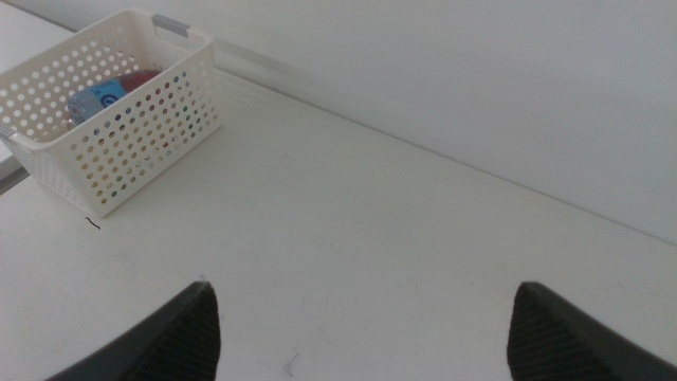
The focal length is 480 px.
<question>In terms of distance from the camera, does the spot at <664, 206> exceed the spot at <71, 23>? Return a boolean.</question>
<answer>False</answer>
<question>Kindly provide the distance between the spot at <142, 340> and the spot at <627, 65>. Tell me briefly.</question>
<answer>About 52.0 cm, straight-line.</answer>
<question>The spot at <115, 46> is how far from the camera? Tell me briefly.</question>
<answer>Close to 70.4 cm.</answer>
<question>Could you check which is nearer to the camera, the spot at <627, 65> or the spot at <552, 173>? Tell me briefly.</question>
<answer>the spot at <627, 65></answer>
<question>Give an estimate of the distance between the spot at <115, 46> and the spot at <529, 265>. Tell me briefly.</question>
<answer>Around 64.3 cm.</answer>
